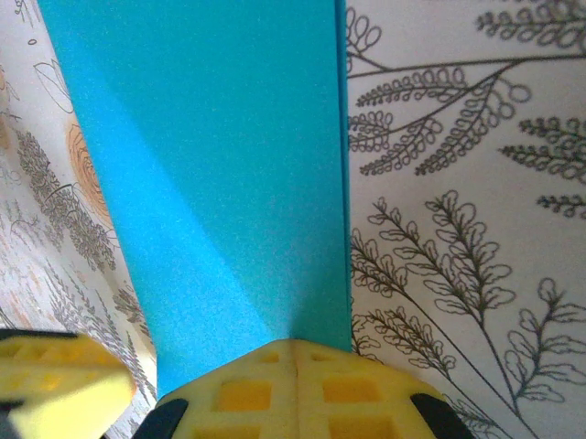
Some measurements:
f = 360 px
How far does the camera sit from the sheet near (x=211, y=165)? About 82 mm from the camera.
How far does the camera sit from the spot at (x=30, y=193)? About 191 mm from the camera.
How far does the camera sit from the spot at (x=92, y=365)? About 149 mm from the camera.
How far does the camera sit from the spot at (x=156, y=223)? About 110 mm from the camera.
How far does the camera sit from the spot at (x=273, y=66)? About 61 mm from the camera.
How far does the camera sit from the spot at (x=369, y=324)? About 72 mm from the camera.
